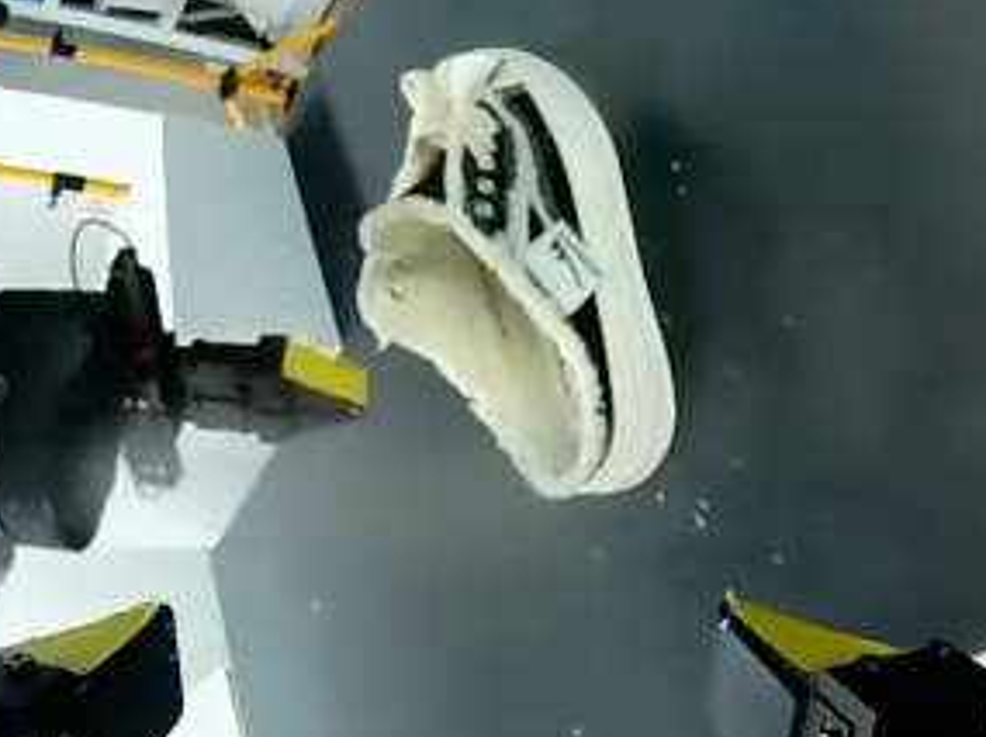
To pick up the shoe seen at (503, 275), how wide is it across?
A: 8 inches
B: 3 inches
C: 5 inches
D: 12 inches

C: 5 inches

